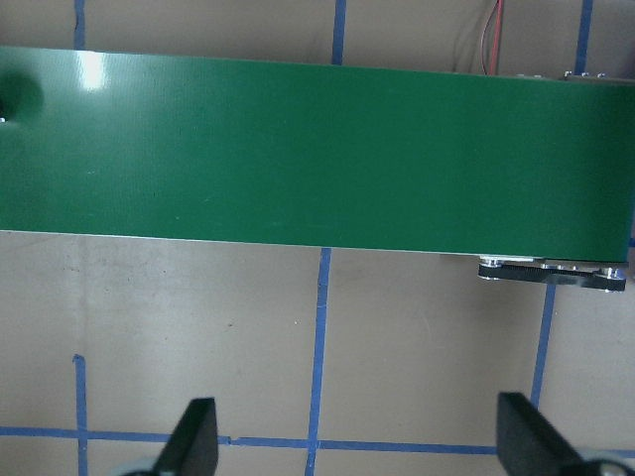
Q1. Looking at this photo, is the point at (417, 434) or the point at (287, 229) farther from where the picture was taken?
A1. My answer is the point at (417, 434).

Q2. Depth estimate for the point at (160, 311), please.
A2. Around 47.4 centimeters.

Q3. Which is closest to the camera between the point at (588, 205) and the point at (466, 376)?
A3. That's the point at (588, 205).

Q4. Between the point at (466, 376) and the point at (612, 257), what's the distance?
A4. I get 18.9 centimeters.

Q5. Check whether the distance from the camera to the point at (612, 257) is below 79 centimeters. Yes or no?
A5. yes

Q6. So how far away from us is the point at (83, 193) in this picture?
A6. The camera is 38.0 centimeters from the point at (83, 193).

Q7. How far is the point at (287, 229) from the point at (160, 311)?
A7. Looks like 18.0 centimeters.

